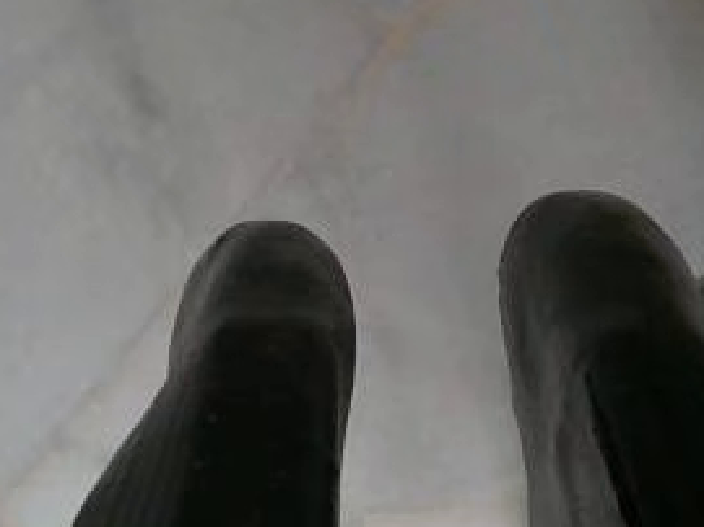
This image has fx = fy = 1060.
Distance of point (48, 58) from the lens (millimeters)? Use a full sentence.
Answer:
The estimated depth of point (48, 58) from the camera is 681 millimeters.
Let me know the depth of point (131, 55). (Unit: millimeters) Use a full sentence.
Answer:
From where the picture was taken, point (131, 55) is about 674 millimeters away.
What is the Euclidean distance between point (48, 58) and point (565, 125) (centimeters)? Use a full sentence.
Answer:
A string stretched from point (48, 58) to point (565, 125) would measure 33.3 centimeters.
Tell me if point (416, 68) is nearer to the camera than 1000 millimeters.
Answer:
Yes
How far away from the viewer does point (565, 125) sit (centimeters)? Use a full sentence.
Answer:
Point (565, 125) has a depth from the camera of 64.3 centimeters.
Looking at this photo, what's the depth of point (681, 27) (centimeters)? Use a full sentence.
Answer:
Seen from the camera, point (681, 27) lies at a depth of 63.5 centimeters.
